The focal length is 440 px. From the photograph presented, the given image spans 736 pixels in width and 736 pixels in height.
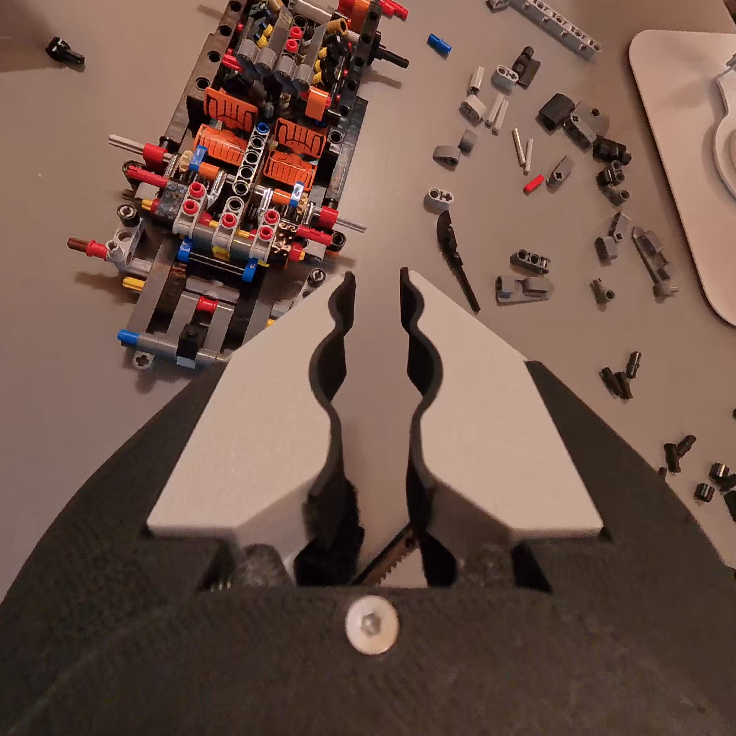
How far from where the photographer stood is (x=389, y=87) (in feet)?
0.81

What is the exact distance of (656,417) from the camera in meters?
0.26

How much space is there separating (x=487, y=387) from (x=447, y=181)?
198 mm

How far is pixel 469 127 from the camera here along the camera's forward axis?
0.26 meters

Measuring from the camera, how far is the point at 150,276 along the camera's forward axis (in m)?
0.20

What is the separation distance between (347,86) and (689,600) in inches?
9.43

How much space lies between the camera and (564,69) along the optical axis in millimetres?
279

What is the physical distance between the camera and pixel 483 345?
0.324ft

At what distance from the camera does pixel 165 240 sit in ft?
0.66

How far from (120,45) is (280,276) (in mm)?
148

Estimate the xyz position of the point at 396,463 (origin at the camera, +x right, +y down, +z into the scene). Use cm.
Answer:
(1.5, 4.5, 22.6)

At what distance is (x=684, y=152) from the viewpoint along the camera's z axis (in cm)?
28.9

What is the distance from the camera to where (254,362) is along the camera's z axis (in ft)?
0.31

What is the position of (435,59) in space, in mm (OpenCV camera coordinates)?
(43, -194, 256)

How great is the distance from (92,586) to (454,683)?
4.5cm

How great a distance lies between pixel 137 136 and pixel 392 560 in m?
0.24

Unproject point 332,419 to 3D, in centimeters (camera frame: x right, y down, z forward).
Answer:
(-0.6, 0.9, 8.2)
